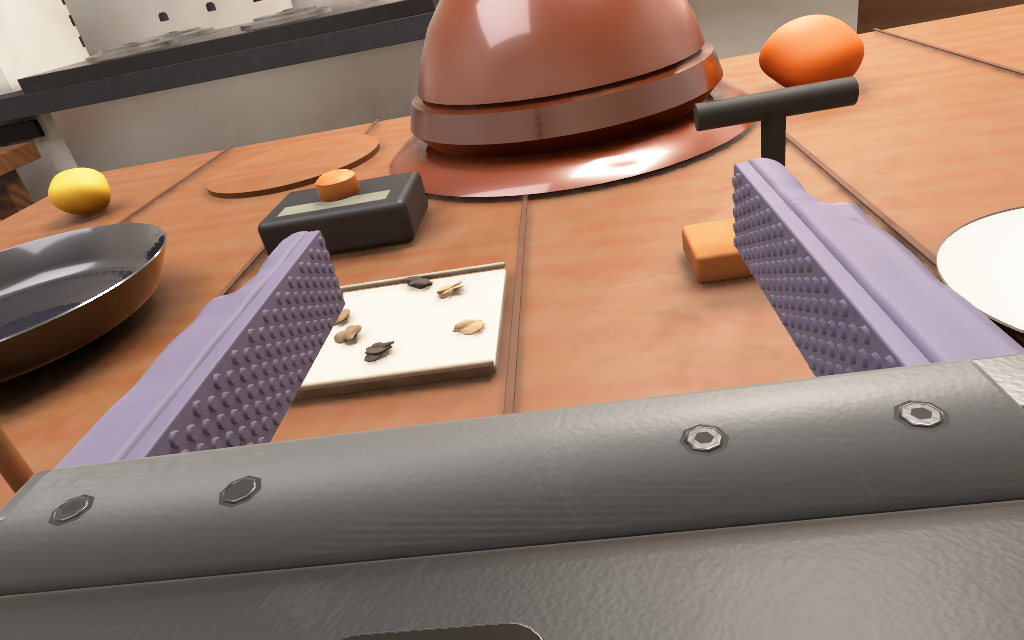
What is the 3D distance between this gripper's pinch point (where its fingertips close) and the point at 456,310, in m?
0.312

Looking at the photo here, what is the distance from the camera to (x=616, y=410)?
7.5cm

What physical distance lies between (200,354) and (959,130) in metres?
0.731

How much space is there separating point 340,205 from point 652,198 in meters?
0.297

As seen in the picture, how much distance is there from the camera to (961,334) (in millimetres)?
92

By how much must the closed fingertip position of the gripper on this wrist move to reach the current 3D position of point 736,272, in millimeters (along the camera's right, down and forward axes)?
(153, -11, 285)

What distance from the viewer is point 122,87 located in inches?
73.77

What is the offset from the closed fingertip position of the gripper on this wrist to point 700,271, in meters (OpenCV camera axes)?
(0.128, -0.012, 0.286)

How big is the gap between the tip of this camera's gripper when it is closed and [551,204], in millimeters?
496

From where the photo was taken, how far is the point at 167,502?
0.075 m

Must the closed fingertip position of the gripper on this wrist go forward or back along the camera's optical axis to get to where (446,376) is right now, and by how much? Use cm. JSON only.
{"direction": "forward", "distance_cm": 24.2}

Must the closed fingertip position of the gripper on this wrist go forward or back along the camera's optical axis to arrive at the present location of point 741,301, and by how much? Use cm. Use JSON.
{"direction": "forward", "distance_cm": 26.2}

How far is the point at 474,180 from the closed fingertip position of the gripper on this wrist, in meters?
0.557

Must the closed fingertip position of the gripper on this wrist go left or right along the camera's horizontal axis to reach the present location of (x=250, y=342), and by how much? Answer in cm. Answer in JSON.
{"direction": "left", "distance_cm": 5.9}

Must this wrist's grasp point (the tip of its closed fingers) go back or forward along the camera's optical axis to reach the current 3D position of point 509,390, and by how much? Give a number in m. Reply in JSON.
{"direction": "forward", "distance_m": 0.216}

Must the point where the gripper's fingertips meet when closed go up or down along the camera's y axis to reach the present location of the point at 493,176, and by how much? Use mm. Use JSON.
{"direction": "up", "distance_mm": 130}

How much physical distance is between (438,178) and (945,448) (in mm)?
727

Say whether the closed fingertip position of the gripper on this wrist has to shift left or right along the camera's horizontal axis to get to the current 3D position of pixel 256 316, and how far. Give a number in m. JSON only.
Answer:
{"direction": "left", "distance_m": 0.059}

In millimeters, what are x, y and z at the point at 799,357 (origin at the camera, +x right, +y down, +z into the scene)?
(164, 21, 383)

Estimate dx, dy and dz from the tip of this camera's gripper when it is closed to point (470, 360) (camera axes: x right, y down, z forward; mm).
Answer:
(-31, 48, 245)
